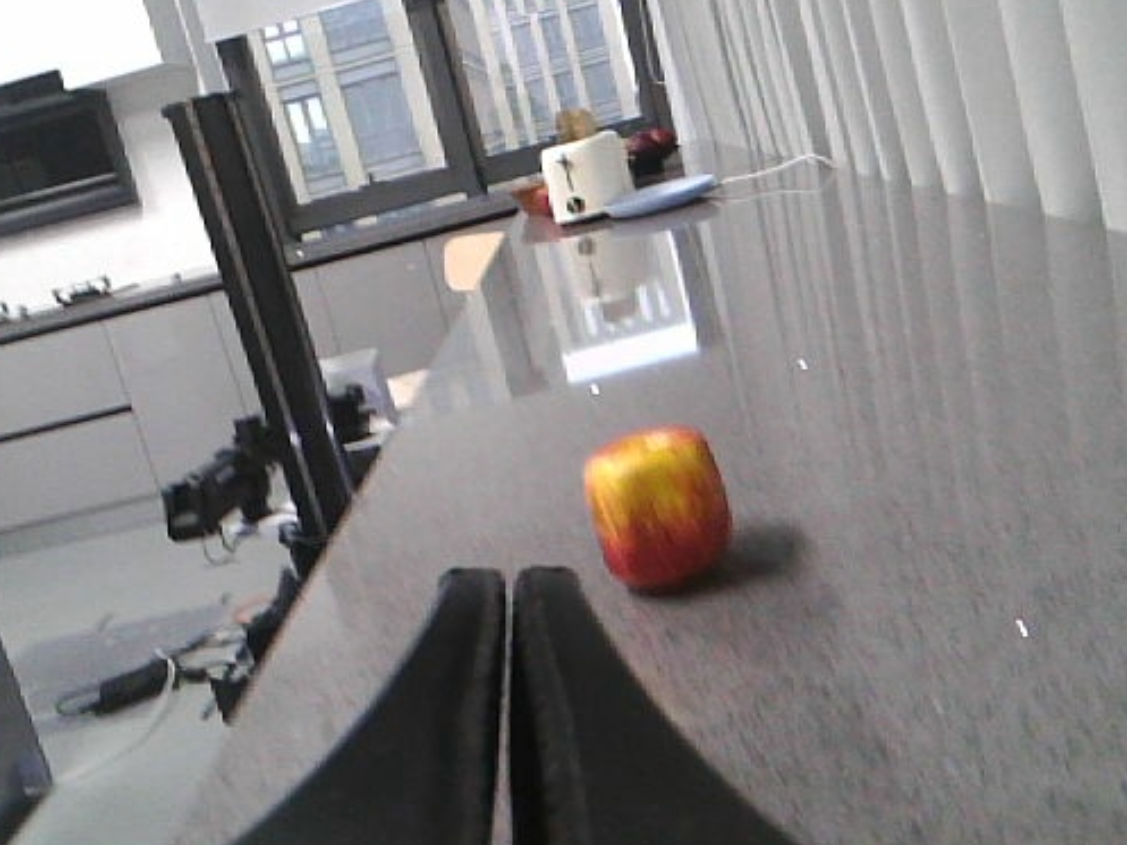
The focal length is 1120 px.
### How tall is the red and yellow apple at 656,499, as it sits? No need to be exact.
67 mm.

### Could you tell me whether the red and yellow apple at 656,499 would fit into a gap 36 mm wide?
No.

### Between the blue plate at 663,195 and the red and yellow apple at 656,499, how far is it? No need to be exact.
1699 mm.

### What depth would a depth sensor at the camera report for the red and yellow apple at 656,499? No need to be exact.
500 mm.

